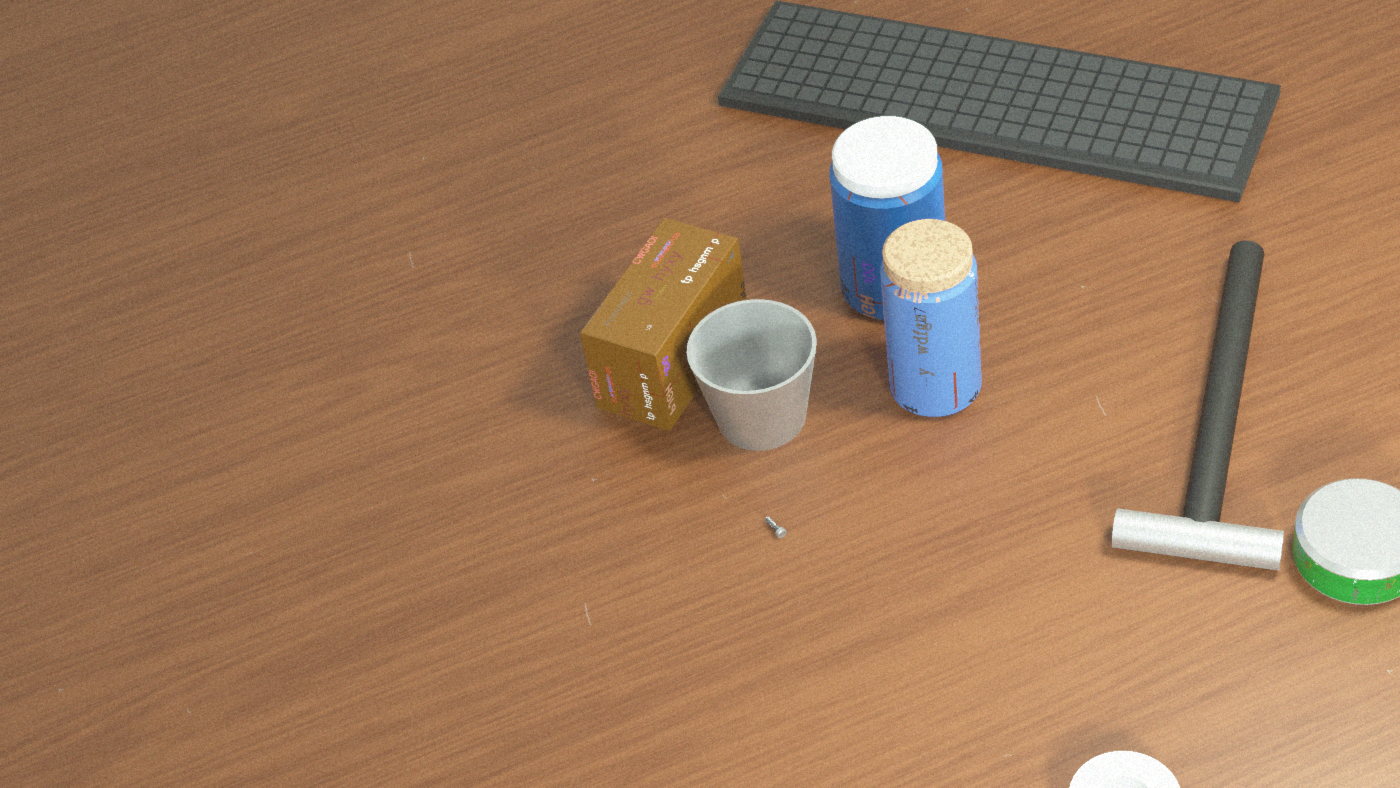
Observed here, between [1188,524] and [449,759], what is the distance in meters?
0.513

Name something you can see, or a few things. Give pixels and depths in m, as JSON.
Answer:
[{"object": "box", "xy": [659, 321], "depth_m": 1.660}, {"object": "can", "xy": [1350, 541], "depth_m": 1.517}]

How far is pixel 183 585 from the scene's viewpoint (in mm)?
1653

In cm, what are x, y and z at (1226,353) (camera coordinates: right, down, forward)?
(37.3, -2.9, 165.2)

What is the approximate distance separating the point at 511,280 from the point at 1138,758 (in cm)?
64.8

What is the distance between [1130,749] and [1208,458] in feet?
0.750

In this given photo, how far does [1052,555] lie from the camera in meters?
1.581

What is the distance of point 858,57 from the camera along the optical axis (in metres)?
1.932

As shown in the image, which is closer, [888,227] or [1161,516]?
[1161,516]

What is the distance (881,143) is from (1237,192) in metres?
0.301

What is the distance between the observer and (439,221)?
1.881m

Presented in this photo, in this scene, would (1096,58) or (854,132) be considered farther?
(1096,58)

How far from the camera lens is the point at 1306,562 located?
1525mm

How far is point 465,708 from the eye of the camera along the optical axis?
155.2 centimetres

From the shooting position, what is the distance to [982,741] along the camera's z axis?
1.488 metres

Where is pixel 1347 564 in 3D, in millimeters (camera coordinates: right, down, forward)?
(418, 110, 1505)

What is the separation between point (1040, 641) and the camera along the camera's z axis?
5.035 feet
